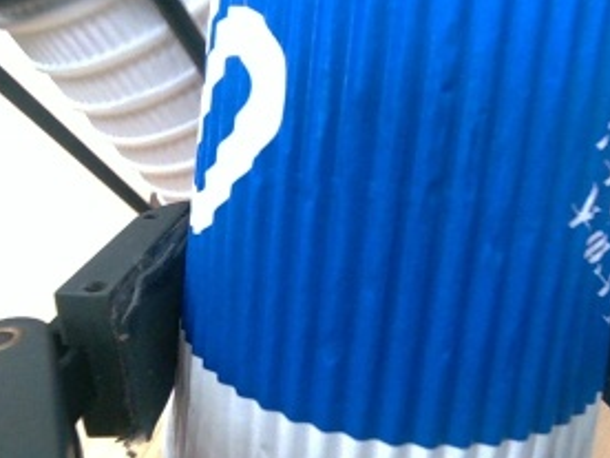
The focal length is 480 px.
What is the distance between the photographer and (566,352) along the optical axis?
0.200 feet

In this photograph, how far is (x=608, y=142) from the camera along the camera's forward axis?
0.188 feet

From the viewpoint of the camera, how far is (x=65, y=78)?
0.493 ft

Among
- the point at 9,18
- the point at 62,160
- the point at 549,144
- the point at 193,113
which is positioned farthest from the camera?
the point at 62,160

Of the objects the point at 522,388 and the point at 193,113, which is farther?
the point at 193,113

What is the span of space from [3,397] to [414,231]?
0.053 metres

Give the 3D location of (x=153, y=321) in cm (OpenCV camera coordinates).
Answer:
(-2.4, 1.5, 8.0)

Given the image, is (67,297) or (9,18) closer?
(67,297)

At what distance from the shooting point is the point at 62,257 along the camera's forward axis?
0.260 meters

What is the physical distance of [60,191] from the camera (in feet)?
0.973

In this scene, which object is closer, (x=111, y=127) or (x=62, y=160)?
(x=111, y=127)

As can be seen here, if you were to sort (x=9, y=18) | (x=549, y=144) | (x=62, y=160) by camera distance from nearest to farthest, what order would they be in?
(x=549, y=144)
(x=9, y=18)
(x=62, y=160)

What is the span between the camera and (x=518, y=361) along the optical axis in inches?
2.33

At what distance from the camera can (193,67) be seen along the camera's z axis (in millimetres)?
147

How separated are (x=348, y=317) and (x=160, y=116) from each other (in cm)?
11.8

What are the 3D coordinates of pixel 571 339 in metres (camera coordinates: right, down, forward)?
(0.036, 0.015, 0.061)

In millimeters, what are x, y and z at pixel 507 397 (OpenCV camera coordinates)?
(26, 22, 59)

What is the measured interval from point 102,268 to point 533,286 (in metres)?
0.064

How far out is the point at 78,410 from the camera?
0.233 ft

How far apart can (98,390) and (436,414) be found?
0.163ft

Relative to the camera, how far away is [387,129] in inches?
2.17
